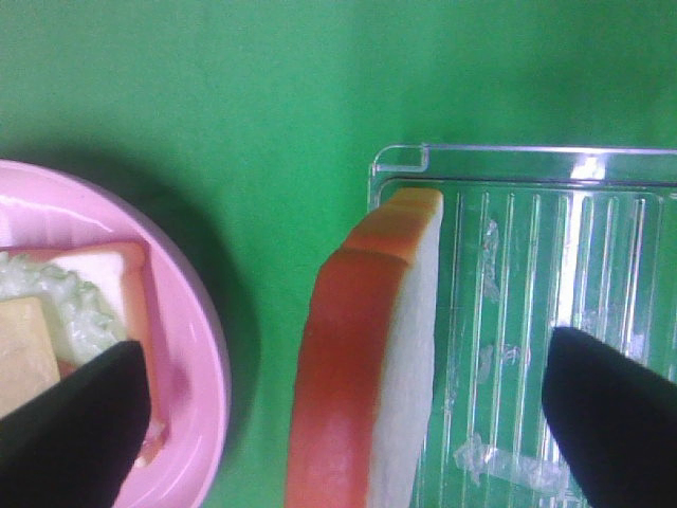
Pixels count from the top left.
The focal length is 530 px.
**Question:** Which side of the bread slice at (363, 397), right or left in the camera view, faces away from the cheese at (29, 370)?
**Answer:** right

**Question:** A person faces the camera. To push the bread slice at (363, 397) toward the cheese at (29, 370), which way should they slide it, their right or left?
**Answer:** right

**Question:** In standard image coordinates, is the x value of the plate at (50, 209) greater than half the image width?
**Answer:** no

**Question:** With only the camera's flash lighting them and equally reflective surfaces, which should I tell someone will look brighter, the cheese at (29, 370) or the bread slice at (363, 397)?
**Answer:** the bread slice

